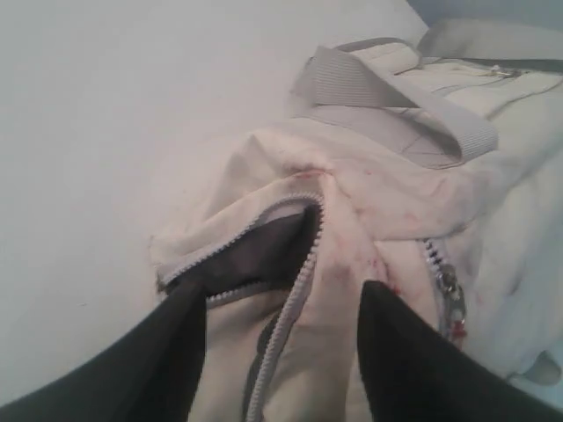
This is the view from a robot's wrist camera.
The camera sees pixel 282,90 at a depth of 0.351m.
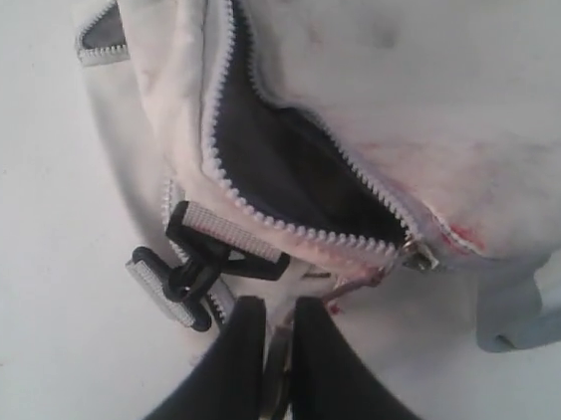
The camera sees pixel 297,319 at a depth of 0.104m.
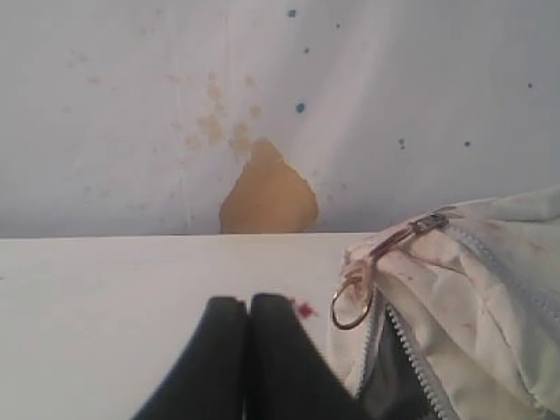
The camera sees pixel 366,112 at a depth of 0.774m.
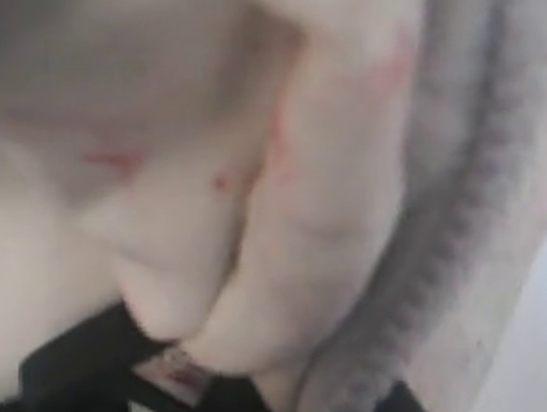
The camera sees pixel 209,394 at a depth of 0.096m.
